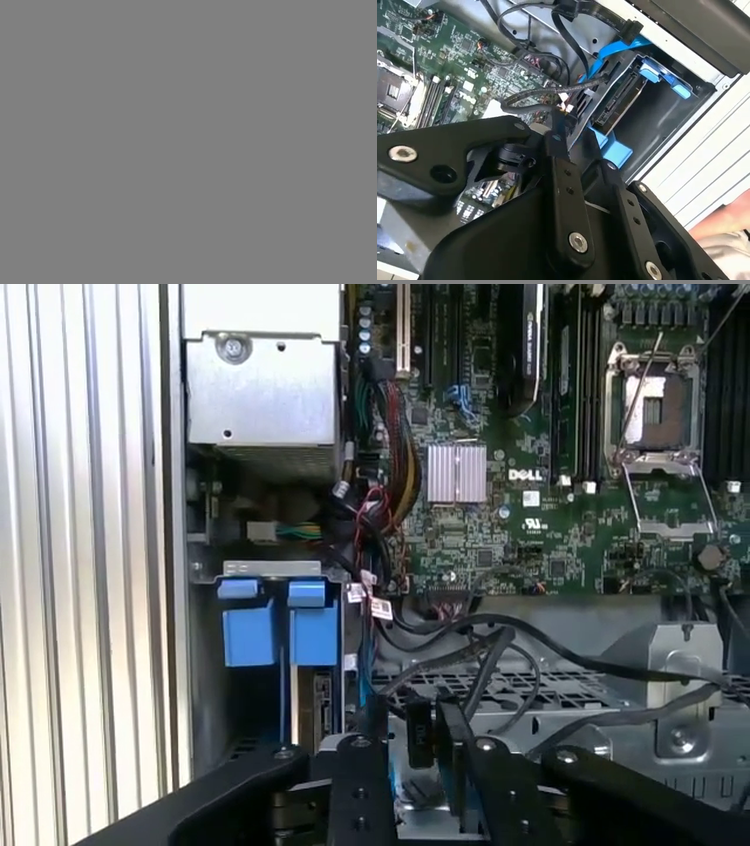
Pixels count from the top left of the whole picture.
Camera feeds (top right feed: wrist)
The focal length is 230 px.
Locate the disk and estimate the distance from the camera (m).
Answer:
(622, 102), 0.204 m

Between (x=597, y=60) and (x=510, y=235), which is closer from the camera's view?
(x=510, y=235)

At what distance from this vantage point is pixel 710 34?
16.0cm

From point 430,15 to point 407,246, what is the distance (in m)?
0.33

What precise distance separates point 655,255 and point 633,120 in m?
0.23

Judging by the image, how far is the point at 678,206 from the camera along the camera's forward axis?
449mm

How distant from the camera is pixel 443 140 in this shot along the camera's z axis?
0.08 metres

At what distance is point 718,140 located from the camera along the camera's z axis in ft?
1.23

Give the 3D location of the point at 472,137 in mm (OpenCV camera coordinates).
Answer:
(-36, -1, 90)

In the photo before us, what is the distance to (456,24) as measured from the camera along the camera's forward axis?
305mm

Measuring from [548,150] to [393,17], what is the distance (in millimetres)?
338

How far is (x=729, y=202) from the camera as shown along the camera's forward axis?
0.53 m

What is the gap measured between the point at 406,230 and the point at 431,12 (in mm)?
327

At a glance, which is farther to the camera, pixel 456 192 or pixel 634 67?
pixel 634 67

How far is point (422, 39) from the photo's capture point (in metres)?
0.32

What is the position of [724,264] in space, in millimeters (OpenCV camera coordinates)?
(460, 359, 652)

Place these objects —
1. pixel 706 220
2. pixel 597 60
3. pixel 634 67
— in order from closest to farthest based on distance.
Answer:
pixel 634 67 < pixel 597 60 < pixel 706 220

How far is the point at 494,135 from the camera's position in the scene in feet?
0.33
